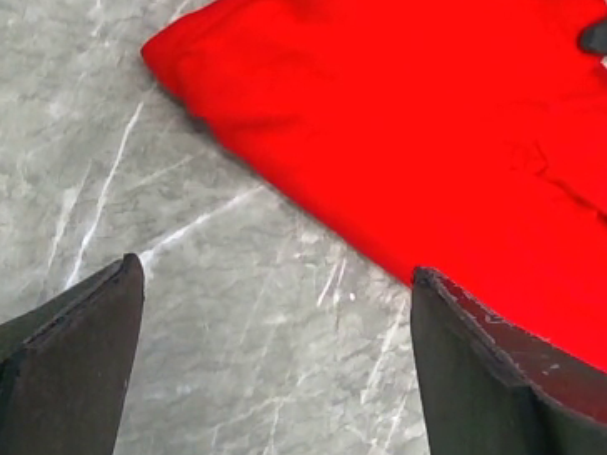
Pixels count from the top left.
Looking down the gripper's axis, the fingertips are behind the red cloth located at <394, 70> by 20.4 cm.
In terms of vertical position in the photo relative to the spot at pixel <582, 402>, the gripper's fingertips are further up.
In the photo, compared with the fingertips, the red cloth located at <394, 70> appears higher.
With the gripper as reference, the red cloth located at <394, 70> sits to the right.
